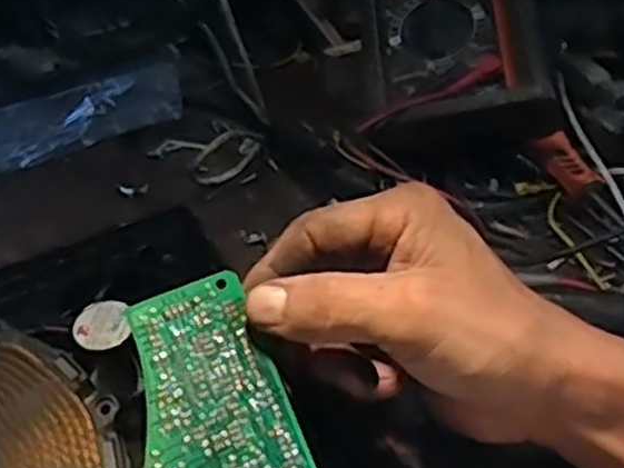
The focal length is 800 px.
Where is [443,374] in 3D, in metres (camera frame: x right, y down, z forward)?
(0.046, 0.048, 0.283)

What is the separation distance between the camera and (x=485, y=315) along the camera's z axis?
0.28 meters

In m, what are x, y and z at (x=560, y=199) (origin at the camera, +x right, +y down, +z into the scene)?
(0.145, -0.020, 0.463)

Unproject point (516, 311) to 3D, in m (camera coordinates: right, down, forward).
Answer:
(0.073, 0.027, 0.287)

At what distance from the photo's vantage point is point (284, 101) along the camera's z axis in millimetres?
563

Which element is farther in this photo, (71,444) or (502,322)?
(71,444)

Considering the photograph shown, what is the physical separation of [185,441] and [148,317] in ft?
0.15

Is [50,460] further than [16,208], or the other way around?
[16,208]

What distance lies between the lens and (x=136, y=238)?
1.441ft

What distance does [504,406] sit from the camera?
295 mm

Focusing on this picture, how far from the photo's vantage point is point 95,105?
554mm

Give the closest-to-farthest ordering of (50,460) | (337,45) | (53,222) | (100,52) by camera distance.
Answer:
1. (50,460)
2. (53,222)
3. (337,45)
4. (100,52)

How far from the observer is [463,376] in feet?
0.92

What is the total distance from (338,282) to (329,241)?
0.03 m

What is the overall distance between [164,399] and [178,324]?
0.03m

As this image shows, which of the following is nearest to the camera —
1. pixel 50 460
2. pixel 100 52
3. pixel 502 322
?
pixel 502 322

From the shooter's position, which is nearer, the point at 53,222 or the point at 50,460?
the point at 50,460

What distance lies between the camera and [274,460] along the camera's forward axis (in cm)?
29.6

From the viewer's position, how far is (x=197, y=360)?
298 millimetres

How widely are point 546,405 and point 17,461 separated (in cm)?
20.8

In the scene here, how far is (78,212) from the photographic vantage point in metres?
0.50

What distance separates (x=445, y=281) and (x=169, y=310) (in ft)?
0.33

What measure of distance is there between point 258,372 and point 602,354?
0.408 ft
